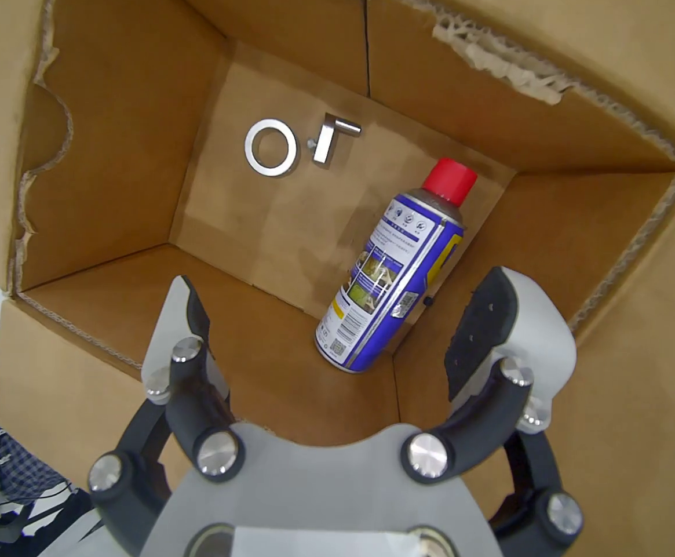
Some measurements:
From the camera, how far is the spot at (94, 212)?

7.5 inches from the camera.

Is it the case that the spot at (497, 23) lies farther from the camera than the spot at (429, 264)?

No.

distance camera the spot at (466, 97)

5.5 inches.

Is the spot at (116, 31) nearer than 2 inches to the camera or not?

No.

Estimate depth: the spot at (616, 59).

Depth: 3.1 inches.

